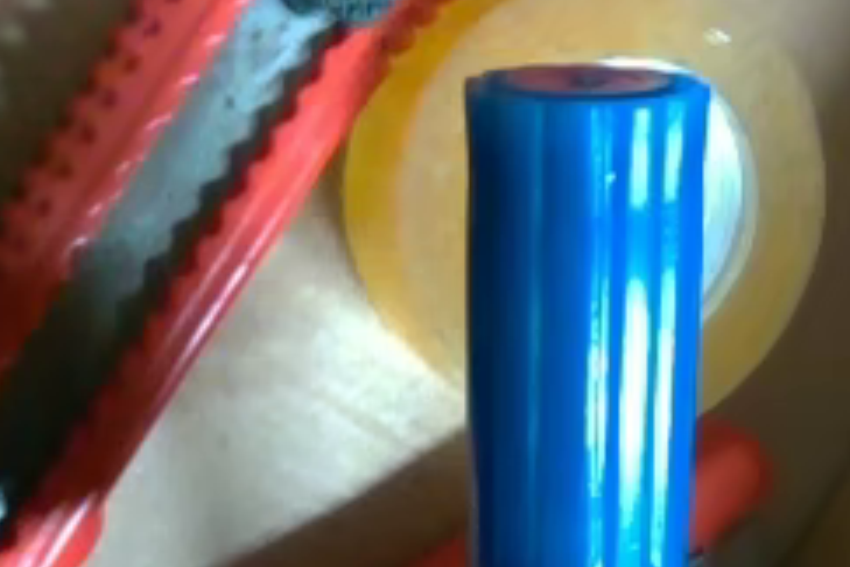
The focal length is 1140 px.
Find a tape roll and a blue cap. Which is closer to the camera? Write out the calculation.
Tape roll: pixel (624, 12), depth ≈ 12.4 cm
Blue cap: pixel (585, 134), depth ≈ 6.6 cm
Comparison: 6.6 < 12.4
Closer to the camera: blue cap
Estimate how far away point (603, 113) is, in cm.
6.5
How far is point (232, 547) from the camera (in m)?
0.14
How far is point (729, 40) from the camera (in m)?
0.13
